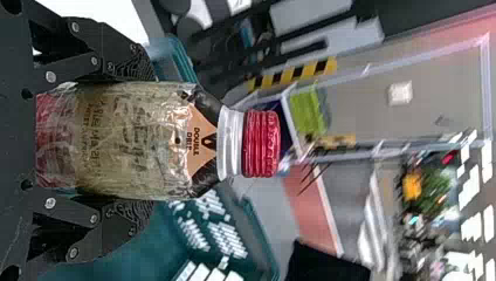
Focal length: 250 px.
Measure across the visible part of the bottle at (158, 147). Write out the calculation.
Real size ≈ 6.5 cm
Opposite edges: (158, 82), (158, 199)
Size in pixels = 199 - 82 = 117 px
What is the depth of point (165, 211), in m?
0.550
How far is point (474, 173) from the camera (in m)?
2.453
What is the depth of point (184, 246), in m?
0.589
